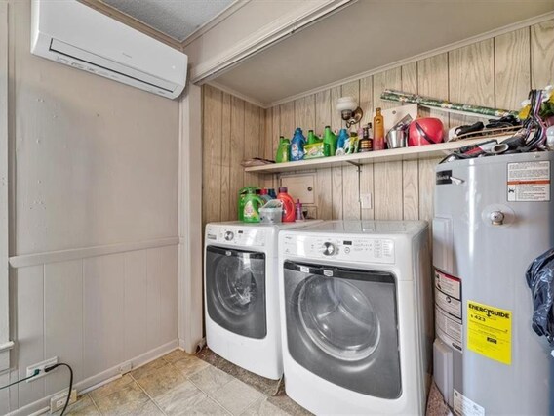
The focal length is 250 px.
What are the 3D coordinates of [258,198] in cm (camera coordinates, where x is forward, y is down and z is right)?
(197, -7, -15)

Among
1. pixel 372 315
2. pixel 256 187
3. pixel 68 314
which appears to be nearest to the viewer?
pixel 372 315

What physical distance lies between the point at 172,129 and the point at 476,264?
1974mm

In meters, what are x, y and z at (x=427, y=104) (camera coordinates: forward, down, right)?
(1.75, -0.71, 1.01)

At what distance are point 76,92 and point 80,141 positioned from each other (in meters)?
0.28

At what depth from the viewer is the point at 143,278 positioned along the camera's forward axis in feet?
5.61

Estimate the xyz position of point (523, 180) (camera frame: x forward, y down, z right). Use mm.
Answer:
(911, -97, 848)

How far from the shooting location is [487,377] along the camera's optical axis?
99 centimetres

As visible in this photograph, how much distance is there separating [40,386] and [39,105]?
1.50 m

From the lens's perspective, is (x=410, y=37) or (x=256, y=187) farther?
(x=256, y=187)

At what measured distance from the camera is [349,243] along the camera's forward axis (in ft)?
3.78

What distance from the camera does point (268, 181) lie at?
259 centimetres

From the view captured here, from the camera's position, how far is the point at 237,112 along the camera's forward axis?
233cm

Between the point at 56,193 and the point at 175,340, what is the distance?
4.32 ft

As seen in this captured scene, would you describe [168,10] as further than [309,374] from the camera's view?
Yes

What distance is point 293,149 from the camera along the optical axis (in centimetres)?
220

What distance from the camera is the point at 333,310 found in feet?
4.12

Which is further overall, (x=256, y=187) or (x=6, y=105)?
(x=256, y=187)

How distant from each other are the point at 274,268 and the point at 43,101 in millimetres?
1576

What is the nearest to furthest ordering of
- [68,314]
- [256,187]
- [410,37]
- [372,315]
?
[372,315] → [68,314] → [410,37] → [256,187]

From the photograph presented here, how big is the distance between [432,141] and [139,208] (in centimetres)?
196

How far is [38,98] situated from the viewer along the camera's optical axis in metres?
1.27

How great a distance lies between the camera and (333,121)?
2.21m
